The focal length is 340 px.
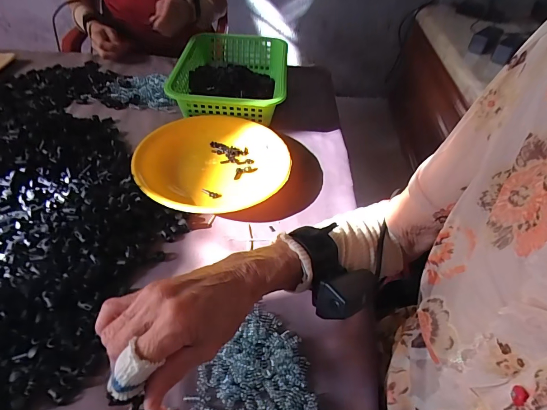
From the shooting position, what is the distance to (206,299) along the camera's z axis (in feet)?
0.775

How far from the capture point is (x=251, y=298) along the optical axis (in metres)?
0.266

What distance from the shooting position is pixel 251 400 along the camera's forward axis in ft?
1.119

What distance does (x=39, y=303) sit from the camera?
1.228ft

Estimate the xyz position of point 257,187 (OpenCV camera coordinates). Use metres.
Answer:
(-0.027, -0.029, 0.560)

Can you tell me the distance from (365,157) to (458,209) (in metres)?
1.463

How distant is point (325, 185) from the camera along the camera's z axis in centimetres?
56.4

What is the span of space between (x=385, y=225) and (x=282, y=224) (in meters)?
0.177

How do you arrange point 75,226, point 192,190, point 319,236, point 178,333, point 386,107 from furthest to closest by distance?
point 386,107
point 192,190
point 75,226
point 319,236
point 178,333

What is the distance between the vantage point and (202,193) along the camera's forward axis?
0.528m

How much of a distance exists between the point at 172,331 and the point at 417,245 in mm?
271

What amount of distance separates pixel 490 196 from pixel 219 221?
1.155 ft

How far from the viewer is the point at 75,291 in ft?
1.275

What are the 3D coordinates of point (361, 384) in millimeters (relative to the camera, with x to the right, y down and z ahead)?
(90, 183, 342)

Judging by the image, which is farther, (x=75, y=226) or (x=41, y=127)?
(x=41, y=127)

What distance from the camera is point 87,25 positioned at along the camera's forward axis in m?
0.885

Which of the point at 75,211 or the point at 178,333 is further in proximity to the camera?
the point at 75,211

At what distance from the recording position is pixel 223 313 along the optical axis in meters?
0.246

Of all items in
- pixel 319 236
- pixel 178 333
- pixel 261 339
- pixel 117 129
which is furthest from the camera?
pixel 117 129

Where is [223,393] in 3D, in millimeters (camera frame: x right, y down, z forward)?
(-51, 190, 340)

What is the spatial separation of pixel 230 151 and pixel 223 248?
0.207 meters

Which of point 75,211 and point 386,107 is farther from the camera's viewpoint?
point 386,107

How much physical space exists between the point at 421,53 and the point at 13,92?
154.8 cm
